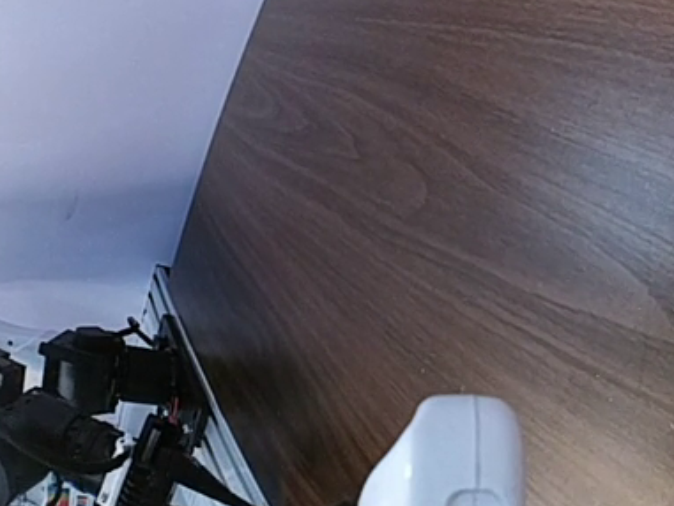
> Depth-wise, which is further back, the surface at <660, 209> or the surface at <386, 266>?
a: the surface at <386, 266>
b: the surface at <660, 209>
a
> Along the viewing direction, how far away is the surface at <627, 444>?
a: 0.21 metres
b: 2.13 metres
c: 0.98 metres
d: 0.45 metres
a
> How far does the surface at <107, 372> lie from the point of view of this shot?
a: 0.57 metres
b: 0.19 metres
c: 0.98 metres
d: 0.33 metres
a
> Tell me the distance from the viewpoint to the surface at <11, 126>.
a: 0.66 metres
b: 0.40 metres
a
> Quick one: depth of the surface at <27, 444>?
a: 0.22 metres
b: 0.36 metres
b
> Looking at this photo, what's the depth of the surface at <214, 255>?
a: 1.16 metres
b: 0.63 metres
b
